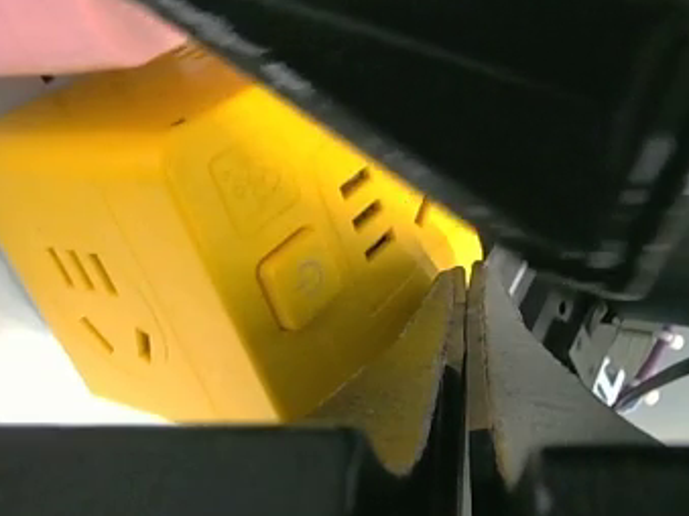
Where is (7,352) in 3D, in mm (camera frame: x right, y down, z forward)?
(-71, 20, 186)

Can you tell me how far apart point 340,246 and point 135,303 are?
0.033 metres

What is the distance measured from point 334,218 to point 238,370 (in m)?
0.027

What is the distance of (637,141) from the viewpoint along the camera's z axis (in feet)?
0.193

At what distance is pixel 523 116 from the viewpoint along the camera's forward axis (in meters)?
0.062

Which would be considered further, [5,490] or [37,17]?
[37,17]

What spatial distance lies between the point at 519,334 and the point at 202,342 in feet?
0.156

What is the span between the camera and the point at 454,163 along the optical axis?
2.51 inches

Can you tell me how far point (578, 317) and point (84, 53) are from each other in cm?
29.6

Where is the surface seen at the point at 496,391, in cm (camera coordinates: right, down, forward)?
(1.7, 1.5, 8.9)

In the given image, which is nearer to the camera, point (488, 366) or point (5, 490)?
point (5, 490)

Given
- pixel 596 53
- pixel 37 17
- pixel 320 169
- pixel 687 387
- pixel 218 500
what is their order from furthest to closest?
pixel 687 387, pixel 320 169, pixel 37 17, pixel 596 53, pixel 218 500

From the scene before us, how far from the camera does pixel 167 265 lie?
0.118 m

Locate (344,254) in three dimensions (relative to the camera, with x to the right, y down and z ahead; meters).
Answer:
(0.000, -0.001, 0.132)

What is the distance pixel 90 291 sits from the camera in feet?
0.453

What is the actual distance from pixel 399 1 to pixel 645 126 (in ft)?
0.073

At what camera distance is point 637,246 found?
61mm

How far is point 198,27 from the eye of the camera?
0.072 metres

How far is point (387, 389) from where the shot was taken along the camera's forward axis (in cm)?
9.2

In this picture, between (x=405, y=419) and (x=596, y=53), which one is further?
(x=405, y=419)

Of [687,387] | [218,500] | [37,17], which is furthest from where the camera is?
[687,387]

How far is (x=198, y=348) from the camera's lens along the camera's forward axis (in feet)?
0.415

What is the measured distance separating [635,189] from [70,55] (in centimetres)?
7.5
